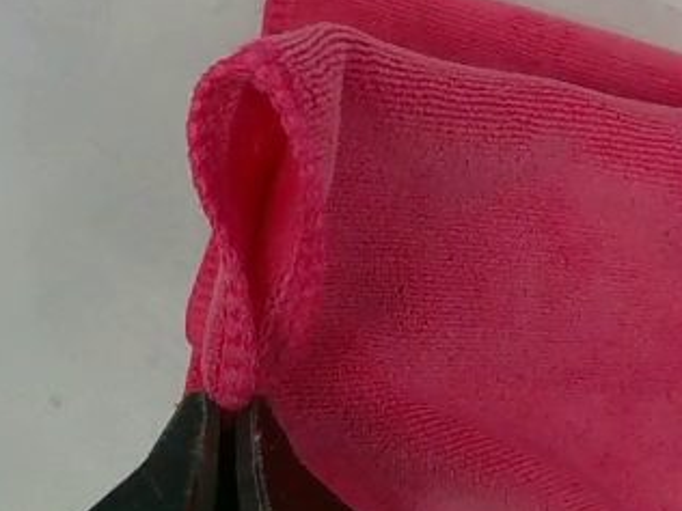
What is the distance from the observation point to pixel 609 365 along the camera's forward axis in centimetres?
20.8

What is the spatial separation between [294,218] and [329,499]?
5.5cm

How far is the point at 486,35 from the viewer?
0.681 ft

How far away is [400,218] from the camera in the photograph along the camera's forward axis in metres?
0.197

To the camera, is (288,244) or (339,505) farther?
(288,244)

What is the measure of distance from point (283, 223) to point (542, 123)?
0.080 m

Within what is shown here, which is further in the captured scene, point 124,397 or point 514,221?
point 124,397

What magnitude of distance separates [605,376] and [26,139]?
18.6 centimetres

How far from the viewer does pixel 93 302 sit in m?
0.276

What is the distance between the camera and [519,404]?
21.1cm

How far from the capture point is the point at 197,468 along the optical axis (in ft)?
0.336

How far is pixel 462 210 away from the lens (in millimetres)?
199

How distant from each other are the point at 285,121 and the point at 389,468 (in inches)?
4.10

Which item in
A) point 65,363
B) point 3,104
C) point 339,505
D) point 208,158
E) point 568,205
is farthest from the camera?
point 65,363

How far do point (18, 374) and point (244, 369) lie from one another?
0.635 ft

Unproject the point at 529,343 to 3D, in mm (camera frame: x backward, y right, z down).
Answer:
(-208, 44, 21)

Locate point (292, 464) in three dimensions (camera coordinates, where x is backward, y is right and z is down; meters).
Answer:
(-0.107, -0.006, 0.027)

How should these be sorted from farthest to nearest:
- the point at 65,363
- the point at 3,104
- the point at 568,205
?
the point at 65,363
the point at 3,104
the point at 568,205

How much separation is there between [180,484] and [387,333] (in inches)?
4.35

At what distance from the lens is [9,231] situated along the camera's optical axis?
27.9 cm

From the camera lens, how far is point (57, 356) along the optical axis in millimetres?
288

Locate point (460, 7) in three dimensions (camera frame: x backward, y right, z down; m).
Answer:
(-0.210, 0.028, -0.059)

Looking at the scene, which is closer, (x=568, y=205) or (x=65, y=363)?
(x=568, y=205)
